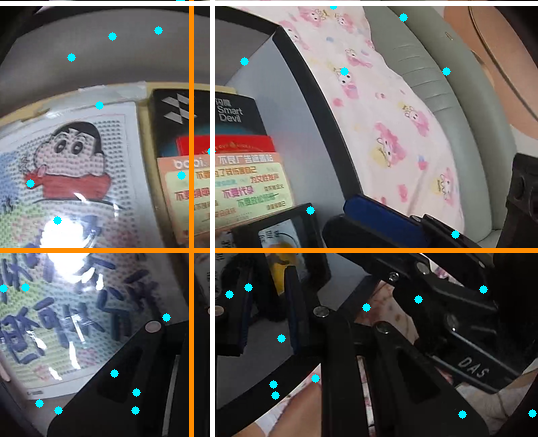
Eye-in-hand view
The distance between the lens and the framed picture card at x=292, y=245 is 17cm.
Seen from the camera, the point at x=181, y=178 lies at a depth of 12cm.
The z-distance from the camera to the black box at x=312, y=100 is 14cm.
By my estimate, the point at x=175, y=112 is 12cm from the camera.
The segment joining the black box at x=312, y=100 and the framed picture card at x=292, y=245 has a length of 12cm.
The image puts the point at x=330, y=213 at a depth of 16cm.
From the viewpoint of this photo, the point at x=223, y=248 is 13cm away.
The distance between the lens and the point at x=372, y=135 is 30cm.
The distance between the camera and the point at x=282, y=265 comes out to 16cm.
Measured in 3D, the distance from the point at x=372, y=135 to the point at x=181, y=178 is 32cm.
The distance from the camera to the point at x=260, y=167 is 16cm.
